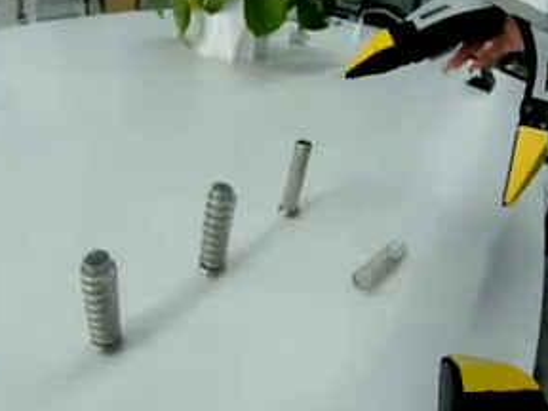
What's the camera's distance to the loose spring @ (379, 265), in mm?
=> 260 mm
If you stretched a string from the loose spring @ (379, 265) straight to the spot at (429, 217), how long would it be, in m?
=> 0.108 m
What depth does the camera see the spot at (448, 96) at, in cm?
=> 78.3 cm
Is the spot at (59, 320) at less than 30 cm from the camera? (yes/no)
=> yes
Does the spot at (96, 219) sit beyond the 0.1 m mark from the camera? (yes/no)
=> yes
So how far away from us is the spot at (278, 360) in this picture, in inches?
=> 7.6 in
